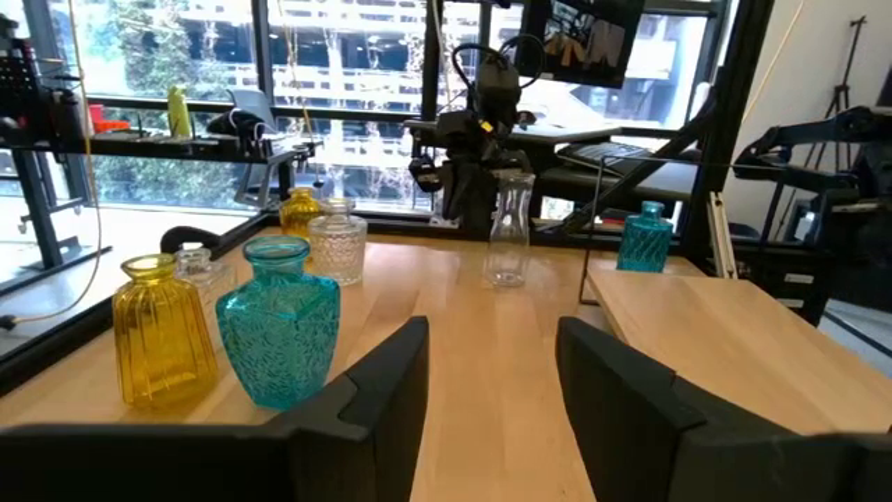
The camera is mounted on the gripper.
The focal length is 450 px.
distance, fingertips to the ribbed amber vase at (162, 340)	31.5 cm
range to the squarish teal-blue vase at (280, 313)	31.4 cm
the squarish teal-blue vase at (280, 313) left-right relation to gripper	left
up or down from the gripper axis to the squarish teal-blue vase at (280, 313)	down
